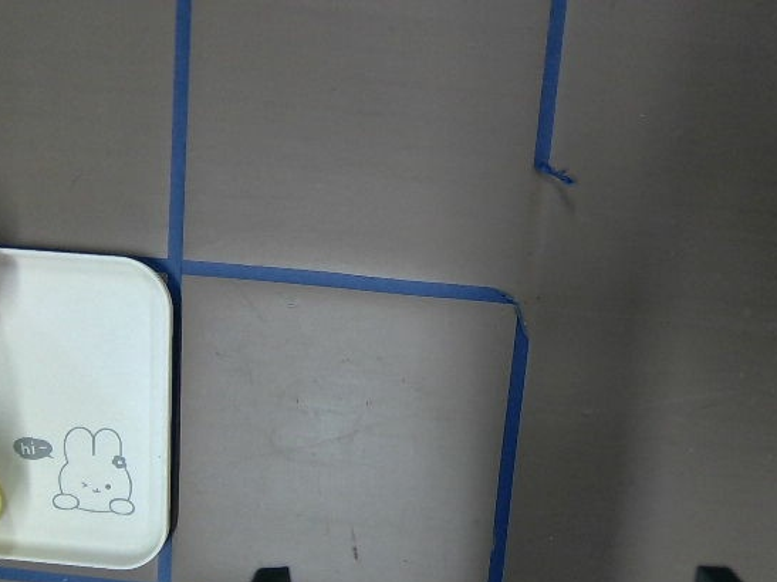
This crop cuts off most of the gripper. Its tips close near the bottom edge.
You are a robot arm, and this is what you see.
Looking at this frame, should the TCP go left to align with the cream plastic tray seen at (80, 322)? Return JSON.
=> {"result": true}
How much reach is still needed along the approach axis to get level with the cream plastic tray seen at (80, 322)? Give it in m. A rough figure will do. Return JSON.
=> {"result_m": 0.30}
